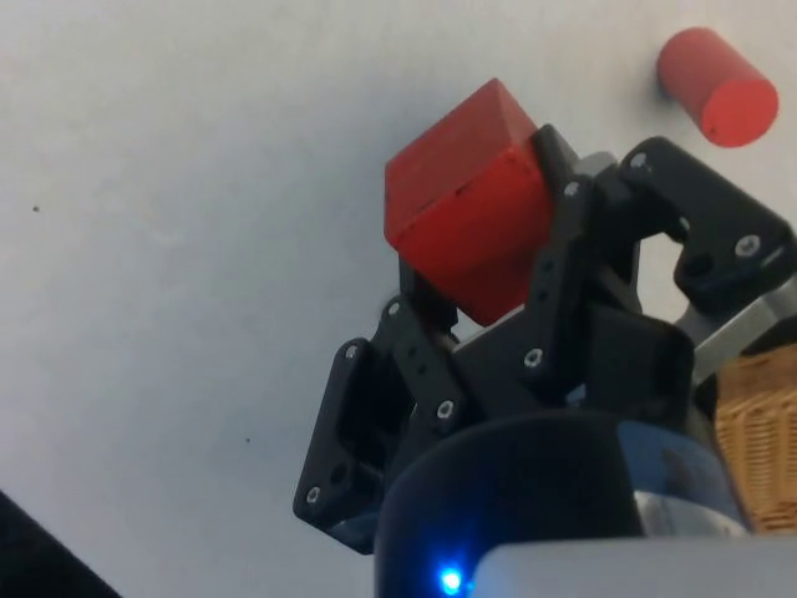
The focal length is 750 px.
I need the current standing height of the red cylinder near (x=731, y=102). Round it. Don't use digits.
six centimetres
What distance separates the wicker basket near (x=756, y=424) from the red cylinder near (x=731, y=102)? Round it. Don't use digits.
twenty-four centimetres
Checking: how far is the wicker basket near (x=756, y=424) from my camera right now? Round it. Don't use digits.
forty-five centimetres
